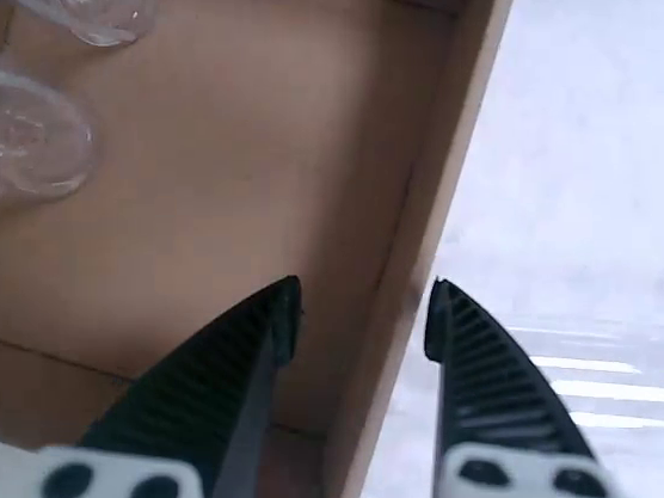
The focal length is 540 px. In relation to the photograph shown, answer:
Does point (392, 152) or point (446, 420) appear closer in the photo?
point (446, 420)

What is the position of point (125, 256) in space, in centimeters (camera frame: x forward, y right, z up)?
(21.1, -8.0, -0.3)

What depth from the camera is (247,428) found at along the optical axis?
0.099m

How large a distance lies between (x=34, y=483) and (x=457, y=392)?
0.067m

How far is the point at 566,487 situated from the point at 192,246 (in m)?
0.164

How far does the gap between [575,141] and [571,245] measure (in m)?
0.041

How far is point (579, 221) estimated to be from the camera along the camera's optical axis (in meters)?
0.208

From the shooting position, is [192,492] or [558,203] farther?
[558,203]

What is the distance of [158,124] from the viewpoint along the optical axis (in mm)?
209

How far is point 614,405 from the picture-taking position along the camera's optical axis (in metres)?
0.213

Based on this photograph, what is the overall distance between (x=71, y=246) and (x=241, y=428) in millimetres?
148

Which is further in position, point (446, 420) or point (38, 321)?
point (38, 321)

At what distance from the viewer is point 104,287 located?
0.696 feet

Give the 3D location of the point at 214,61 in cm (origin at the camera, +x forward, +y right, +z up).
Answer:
(20.7, -4.5, 7.2)

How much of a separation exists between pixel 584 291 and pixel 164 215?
6.53 inches

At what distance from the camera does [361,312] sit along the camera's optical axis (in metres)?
0.209

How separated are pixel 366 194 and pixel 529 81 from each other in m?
0.078

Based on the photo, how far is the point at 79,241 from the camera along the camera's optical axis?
212mm

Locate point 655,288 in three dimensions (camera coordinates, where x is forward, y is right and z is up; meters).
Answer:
(0.210, 0.126, -0.015)

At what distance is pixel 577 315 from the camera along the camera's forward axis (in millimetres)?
210

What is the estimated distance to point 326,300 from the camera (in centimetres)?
21.0
